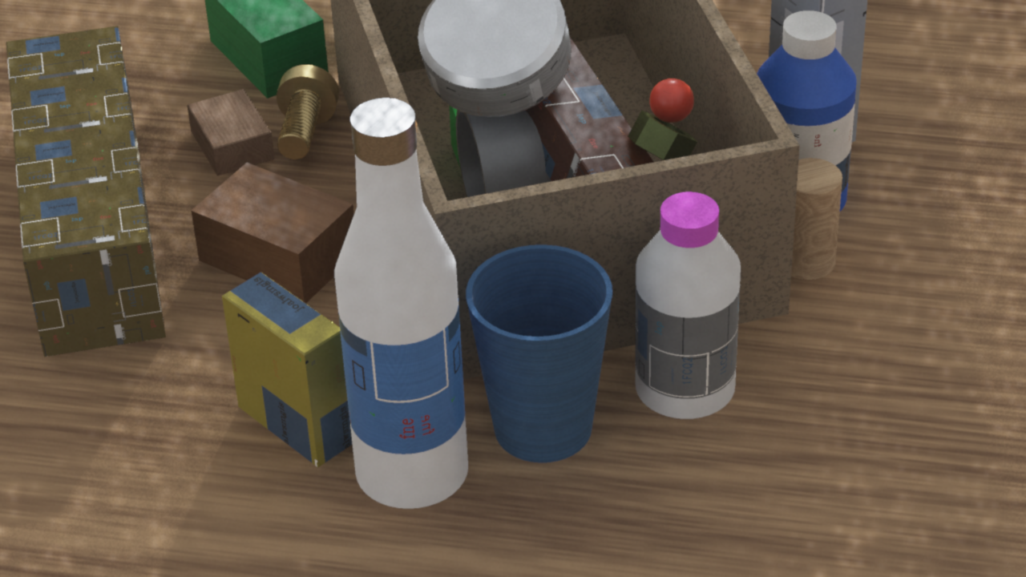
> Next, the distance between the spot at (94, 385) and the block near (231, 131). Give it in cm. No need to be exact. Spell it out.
twenty-one centimetres
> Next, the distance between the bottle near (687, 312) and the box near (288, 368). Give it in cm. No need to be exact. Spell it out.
twenty-one centimetres
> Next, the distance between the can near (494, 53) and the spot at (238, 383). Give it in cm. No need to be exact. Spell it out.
twenty-four centimetres
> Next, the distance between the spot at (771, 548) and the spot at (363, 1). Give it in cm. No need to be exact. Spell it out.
forty-one centimetres
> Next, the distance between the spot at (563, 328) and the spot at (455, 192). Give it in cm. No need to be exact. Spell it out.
nineteen centimetres
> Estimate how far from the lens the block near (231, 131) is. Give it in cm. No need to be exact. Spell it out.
one hundred forty-one centimetres
